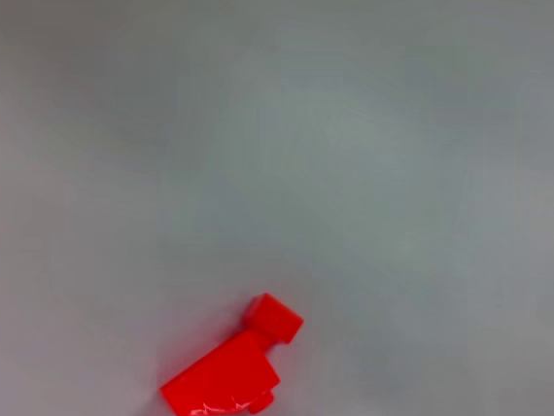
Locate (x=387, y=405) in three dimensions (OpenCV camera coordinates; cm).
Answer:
(3.8, 6.8, 20.3)

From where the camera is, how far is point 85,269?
0.186m

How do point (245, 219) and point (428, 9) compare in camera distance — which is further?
point (428, 9)

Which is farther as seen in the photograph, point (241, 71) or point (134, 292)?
point (241, 71)

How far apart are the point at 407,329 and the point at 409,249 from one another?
29 millimetres

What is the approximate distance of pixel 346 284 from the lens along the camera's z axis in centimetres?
20.9

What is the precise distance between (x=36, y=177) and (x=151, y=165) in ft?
0.117

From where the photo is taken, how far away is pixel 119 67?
8.05 inches

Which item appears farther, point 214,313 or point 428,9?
point 428,9

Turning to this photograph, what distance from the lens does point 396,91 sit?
0.233m

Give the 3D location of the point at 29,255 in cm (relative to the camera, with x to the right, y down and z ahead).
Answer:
(-7.6, 1.5, 18.3)

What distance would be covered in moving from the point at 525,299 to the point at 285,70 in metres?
0.126

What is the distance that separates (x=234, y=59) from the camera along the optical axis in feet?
0.713

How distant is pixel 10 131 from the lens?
0.190 metres

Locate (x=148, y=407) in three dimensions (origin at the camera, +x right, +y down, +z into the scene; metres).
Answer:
(-0.040, 0.062, 0.182)

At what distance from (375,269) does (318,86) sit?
72 mm

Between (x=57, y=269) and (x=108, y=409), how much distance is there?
1.79 inches

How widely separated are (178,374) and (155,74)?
102 mm

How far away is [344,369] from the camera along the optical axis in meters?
0.202

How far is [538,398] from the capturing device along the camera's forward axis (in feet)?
0.719

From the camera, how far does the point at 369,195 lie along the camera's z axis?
21.9cm
